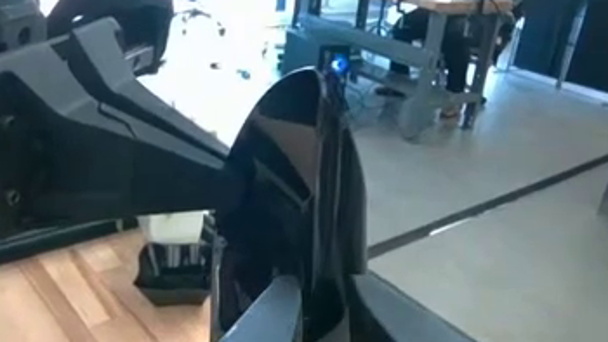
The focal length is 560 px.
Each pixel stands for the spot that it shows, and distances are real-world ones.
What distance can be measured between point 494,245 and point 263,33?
2974 mm

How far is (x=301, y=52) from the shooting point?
12.382 ft

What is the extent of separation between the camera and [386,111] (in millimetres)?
3971

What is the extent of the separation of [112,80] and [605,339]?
87.57 inches

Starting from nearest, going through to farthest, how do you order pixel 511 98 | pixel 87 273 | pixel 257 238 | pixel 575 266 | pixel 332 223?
pixel 332 223
pixel 257 238
pixel 87 273
pixel 575 266
pixel 511 98

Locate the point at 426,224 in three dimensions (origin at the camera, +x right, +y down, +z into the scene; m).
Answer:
(0.566, 0.253, 2.645)

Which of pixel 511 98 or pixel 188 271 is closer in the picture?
pixel 188 271

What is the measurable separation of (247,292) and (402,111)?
3698 mm

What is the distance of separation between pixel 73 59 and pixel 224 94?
3.72 metres

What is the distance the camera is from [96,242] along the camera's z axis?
2.253ft

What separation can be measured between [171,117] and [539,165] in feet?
11.68

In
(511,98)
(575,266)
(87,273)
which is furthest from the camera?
(511,98)

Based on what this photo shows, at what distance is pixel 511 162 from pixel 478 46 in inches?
31.02

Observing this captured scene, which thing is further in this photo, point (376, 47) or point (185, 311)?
point (376, 47)

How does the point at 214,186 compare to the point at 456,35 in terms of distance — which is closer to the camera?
the point at 214,186

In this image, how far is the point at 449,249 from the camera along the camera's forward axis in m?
2.46

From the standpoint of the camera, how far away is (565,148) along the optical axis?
12.334ft

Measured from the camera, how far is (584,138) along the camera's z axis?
13.034 feet

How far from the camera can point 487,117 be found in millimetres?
4204

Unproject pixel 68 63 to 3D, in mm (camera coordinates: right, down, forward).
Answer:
(-76, -35, 183)

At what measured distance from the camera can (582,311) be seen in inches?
83.97

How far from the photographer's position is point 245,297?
0.16 metres

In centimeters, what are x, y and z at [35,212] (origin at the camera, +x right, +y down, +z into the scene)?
(-8.5, 1.3, 17.5)
